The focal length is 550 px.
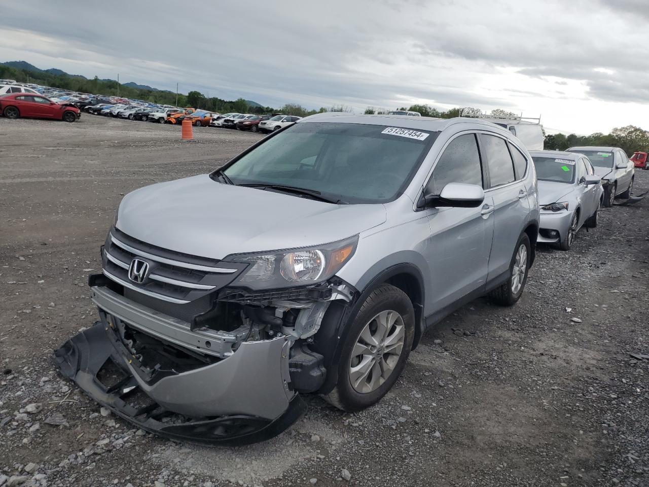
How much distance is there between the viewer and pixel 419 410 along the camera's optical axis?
144 inches

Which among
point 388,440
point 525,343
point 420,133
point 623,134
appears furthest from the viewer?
point 623,134

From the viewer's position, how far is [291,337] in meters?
2.83

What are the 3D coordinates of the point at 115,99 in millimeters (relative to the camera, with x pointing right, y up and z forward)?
(-22686, 15629, 59562)

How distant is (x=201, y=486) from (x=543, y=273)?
19.8 ft

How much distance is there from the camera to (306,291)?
2836 mm

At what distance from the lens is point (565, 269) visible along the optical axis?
7.86 m

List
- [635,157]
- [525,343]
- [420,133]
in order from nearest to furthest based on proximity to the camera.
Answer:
1. [420,133]
2. [525,343]
3. [635,157]

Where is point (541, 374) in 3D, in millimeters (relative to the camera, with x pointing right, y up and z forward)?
(1734, -1042, 4371)

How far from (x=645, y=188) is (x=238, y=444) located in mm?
24112

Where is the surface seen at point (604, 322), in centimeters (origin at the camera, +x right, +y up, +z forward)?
(290, -82, 568)

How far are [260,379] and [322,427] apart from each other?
0.82 meters

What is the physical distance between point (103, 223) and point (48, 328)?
4003mm

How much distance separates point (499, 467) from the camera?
3115 mm

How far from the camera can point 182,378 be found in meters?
2.82

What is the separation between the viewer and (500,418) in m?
3.65

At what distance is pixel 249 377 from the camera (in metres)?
2.75

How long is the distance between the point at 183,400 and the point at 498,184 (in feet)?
11.1

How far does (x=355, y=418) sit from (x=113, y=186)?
9.58 m

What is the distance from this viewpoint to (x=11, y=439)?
10.0 ft

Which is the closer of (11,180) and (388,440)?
(388,440)

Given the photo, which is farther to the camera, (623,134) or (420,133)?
(623,134)
